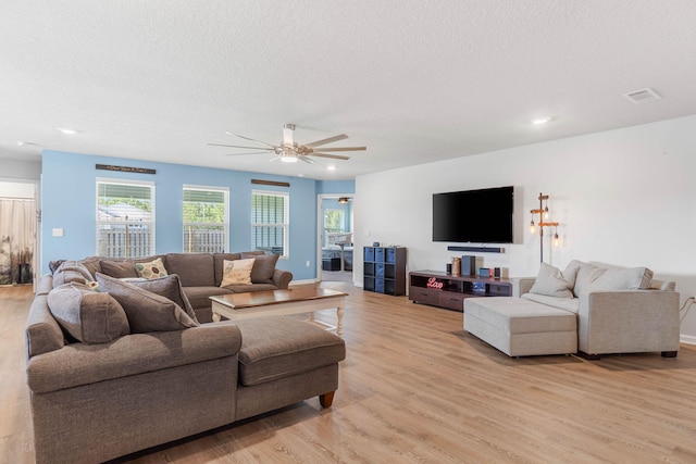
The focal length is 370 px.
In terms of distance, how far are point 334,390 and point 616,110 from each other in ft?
12.6

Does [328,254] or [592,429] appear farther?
[328,254]

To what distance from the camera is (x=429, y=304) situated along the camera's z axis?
6.11 m

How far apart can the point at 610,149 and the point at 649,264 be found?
143cm

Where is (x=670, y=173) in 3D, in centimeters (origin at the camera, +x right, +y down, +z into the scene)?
(357, -65, 412)

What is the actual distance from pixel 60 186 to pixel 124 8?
5047 millimetres

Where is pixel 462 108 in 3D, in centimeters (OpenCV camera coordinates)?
(115, -124, 374)

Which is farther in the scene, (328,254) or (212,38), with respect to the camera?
(328,254)

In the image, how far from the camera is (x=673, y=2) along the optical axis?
6.67 ft

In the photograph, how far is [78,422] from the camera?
5.65 feet

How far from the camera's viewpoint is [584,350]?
11.5 ft

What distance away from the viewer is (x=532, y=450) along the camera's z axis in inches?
80.7

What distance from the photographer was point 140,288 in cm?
223

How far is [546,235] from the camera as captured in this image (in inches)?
204

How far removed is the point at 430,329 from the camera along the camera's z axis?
15.0ft

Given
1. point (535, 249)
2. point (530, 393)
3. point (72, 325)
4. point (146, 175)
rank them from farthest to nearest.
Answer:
point (146, 175) > point (535, 249) > point (530, 393) > point (72, 325)

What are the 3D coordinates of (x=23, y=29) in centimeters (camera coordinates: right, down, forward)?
(-204, -127, 234)

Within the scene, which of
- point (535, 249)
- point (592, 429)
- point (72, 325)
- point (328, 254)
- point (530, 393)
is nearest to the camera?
point (72, 325)

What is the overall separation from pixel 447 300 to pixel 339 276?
14.8 feet

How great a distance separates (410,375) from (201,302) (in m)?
2.92

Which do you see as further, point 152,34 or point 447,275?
point 447,275

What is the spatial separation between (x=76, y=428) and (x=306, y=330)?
1.31 meters

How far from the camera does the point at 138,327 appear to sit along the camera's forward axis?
79.7 inches
